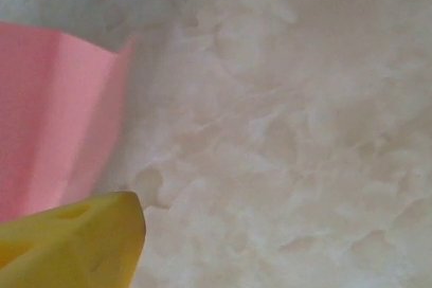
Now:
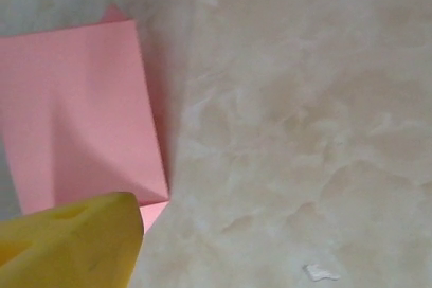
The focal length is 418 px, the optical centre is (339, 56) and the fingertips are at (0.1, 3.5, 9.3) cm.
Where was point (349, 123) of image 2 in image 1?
[431, 157]
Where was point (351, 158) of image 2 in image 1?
[429, 191]
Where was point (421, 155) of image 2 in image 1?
out of view
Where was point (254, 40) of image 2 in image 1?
[333, 62]
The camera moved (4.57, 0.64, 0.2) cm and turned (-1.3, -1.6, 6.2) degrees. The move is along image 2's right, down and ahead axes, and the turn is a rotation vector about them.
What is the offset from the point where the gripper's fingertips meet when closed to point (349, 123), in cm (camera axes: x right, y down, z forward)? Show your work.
Match in image 1: (431, 157)
Lens distortion: small
With the camera's turn undone = (431, 157) rotated by (1.3, 1.6, -6.2) degrees = (453, 137)
Disparity in x = 453 - 349 = 104 px
Pixels from centre = 453 - 339 = 114 px
Depth = (focal length * move right - pixels from centre * move ahead) / disparity = (418 * 4.57 - 114 * 0.2) / 104 = (1910.26 - 22.8) / 104 = 1887.46 / 104 = 18.1 cm
Right of the camera = (x - centre x) * depth / focal length = (349 - 339) * 18.1 / 418 = 0.4 cm
Down from the camera = (y - centre y) * depth / focal length = (123 - 56) * 18.1 / 418 = 2.9 cm
From the fingertips = (right, down, depth) - fingertips = (0.4, 2.9, 18.1) - (0.1, 3.5, 9.3) = (0.3, -0.6, 8.8) cm
If I closed now, would that point be between the fingertips? no
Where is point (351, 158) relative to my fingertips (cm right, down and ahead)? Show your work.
Match in image 1: (429, 191)
Lens distortion: small
With the camera's turn undone = (429, 191) rotated by (1.3, 1.6, -6.2) degrees = (454, 170)
Disparity in x = 454 - 351 = 103 px
Pixels from centre = 454 - 339 = 115 px
Depth = (focal length * move right - pixels from centre * move ahead) / disparity = (418 * 4.57 - 115 * 0.2) / 103 = (1910.26 - 23) / 103 = 1887.26 / 103 = 18.3 cm
Right of the camera = (x - centre x) * depth / focal length = (351 - 339) * 18.3 / 418 = 0.5 cm
Down from the camera = (y - centre y) * depth / focal length = (158 - 56) * 18.3 / 418 = 4.5 cm
From the fingertips = (right, down, depth) - fingertips = (0.5, 4.5, 18.3) - (0.1, 3.5, 9.3) = (0.4, 1.0, 9.0) cm
If I closed now, would that point be between the fingertips? no
